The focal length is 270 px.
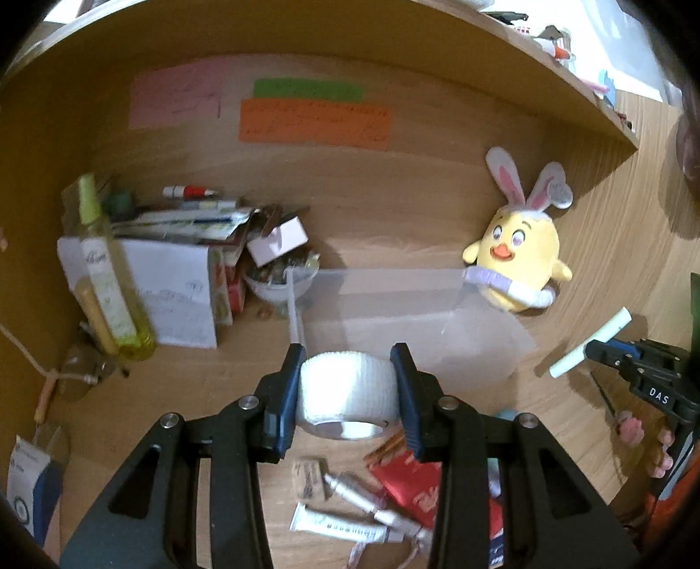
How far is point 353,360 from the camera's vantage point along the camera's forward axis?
94 millimetres

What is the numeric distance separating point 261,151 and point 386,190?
0.631 ft

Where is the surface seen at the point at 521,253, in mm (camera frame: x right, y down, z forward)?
(262, -47, 354)

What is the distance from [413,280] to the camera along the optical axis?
0.356 m

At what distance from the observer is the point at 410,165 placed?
14.95 inches

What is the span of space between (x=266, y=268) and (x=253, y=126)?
0.193m

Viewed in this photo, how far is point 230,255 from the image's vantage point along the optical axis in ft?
0.942

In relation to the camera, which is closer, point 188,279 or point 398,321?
point 188,279

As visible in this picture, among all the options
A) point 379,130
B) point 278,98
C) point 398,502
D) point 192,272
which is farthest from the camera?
point 379,130

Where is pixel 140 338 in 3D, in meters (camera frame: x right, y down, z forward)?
(-0.243, 0.062, 0.242)

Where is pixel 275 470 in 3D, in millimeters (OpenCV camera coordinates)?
(-64, 159, 187)

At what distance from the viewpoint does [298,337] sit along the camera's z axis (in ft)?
0.769

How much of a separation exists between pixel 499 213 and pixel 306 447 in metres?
0.444

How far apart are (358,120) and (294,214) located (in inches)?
6.30

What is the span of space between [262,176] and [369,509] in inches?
15.61

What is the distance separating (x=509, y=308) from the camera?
0.388 metres

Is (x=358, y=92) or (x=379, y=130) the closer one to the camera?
(x=358, y=92)

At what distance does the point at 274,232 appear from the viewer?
1.053ft

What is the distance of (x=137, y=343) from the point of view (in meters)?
0.238

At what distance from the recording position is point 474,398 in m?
0.271

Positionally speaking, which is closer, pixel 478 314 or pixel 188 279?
pixel 188 279

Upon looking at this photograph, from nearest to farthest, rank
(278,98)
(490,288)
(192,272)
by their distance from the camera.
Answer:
(192,272) < (278,98) < (490,288)

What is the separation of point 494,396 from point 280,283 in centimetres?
29.7
